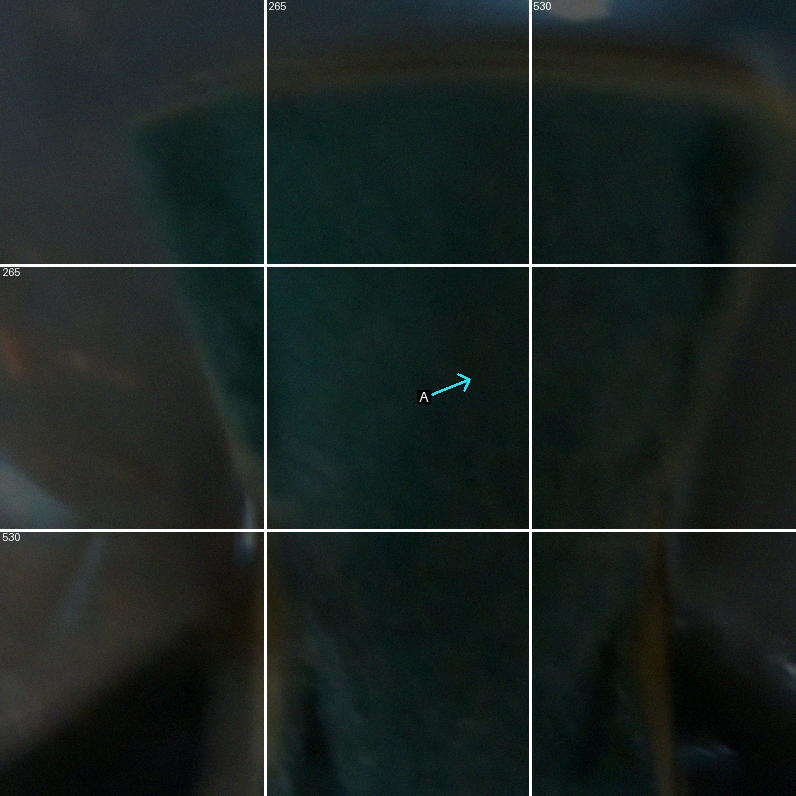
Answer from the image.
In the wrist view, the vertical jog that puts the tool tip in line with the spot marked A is 43mm up.
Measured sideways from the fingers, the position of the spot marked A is 3mm to the right.
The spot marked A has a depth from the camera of 70mm.
